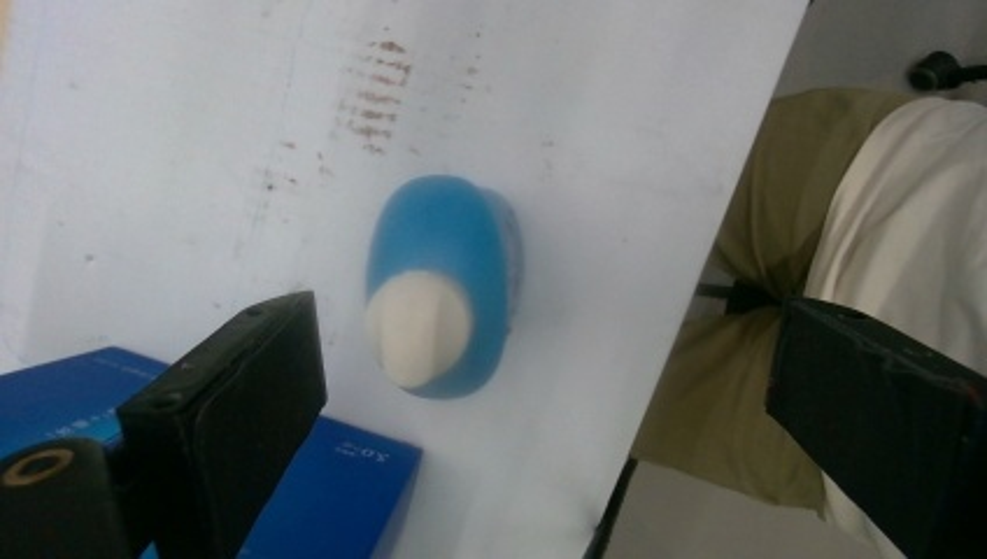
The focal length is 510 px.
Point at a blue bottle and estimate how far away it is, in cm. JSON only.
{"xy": [443, 266], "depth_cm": 16.7}
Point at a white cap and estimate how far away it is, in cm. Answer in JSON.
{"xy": [420, 315], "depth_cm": 14.8}
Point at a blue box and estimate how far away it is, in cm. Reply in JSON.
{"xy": [334, 511], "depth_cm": 27.4}
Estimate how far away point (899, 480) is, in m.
0.07
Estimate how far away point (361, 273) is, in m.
0.35
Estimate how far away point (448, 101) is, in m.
0.33
